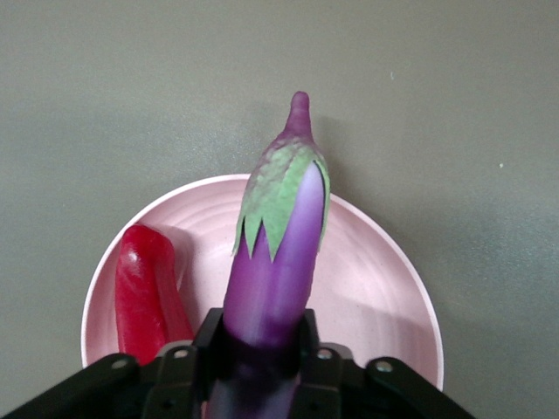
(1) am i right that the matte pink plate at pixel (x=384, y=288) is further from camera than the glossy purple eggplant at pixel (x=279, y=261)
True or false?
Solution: True.
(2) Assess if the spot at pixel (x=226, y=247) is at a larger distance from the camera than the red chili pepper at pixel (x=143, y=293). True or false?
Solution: True.
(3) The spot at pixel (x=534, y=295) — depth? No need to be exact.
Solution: 183 mm.
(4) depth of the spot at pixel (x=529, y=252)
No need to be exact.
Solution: 182 mm.
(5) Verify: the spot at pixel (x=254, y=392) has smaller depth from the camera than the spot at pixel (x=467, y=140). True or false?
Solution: True.
